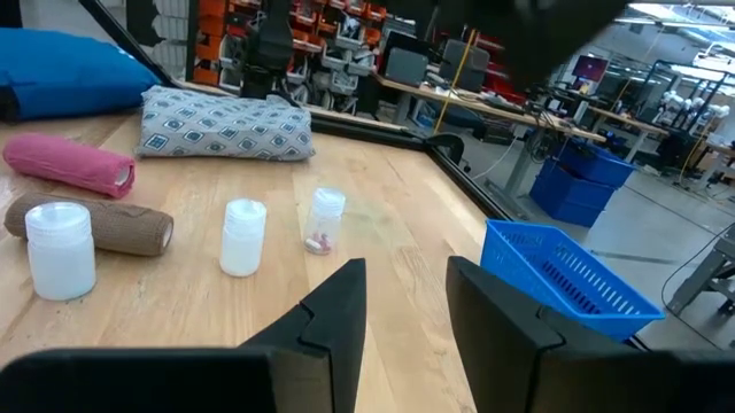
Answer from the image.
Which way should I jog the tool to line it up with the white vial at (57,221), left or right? left
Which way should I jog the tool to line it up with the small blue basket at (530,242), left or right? right
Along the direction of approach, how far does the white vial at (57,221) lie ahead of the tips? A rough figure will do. 12 cm
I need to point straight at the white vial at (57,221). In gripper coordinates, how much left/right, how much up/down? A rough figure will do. left 21 cm / down 4 cm
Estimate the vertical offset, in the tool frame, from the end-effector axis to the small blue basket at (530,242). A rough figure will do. down 14 cm
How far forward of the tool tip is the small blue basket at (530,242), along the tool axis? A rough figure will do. 31 cm
